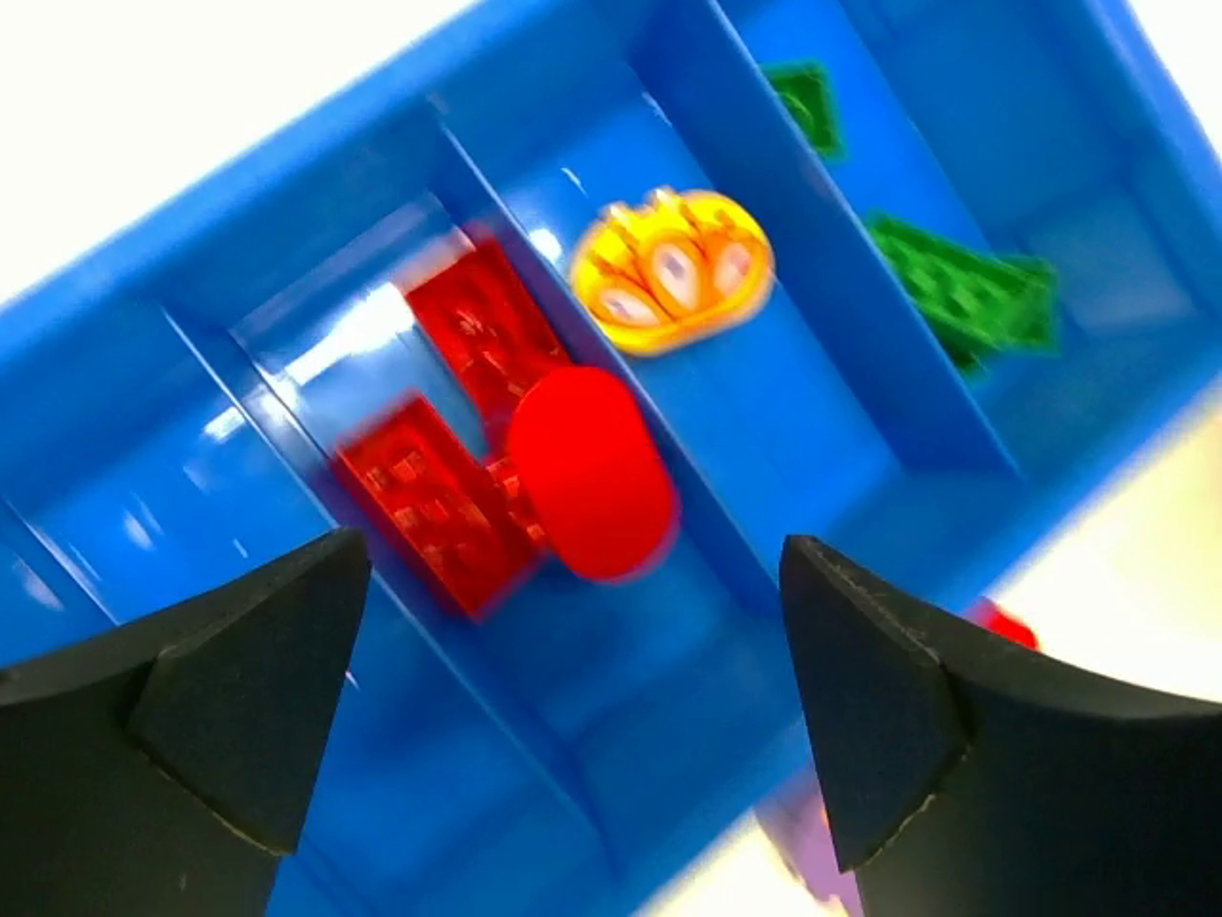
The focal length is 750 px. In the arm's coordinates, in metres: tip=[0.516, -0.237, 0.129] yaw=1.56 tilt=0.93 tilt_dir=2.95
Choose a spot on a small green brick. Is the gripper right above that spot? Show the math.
Small green brick: at (804, 86)
Spot straight below the gripper: (519, 527)
Error right in the image: about 0.093 m
Error up in the image: about 0.145 m
Image right, in the arm's axes = (cos(yaw), sin(yaw)) = (cos(1.56), sin(1.56)) = (0.011, 1.000)
Image up, in the arm's axes = (-sin(yaw), cos(yaw)) = (-1.000, 0.011)
Move = error right * image right + error up * image up = 0.093 * (0.011, 1.000) + 0.145 * (-1.000, 0.011) = (-0.144, 0.095) m
Goal = tip + move = (0.516, -0.237) + (-0.144, 0.095) = (0.372, -0.142) m
Distance to move = sqrt((-0.144)^2 + 0.095^2) = 0.173 m
Lined up (within 0.02 m)? 0.173 >= 0.02, so no
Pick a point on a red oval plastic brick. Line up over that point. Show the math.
Red oval plastic brick: at (579, 444)
Spot straight below the gripper: (519, 527)
Error right in the image: about 0.014 m
Error up in the image: about 0.024 m
Image right, in the arm's axes = (cos(yaw), sin(yaw)) = (cos(1.56), sin(1.56)) = (0.011, 1.000)
Image up, in the arm's axes = (-sin(yaw), cos(yaw)) = (-1.000, 0.011)
Move = error right * image right + error up * image up = 0.014 * (0.011, 1.000) + 0.024 * (-1.000, 0.011) = (-0.024, 0.014) m
Goal = tip + move = (0.516, -0.237) + (-0.024, 0.014) = (0.492, -0.223) m
Distance to move = sqrt((-0.024)^2 + 0.014^2) = 0.028 m
Already lined up (within 0.02 m)? 0.028 >= 0.02, so no
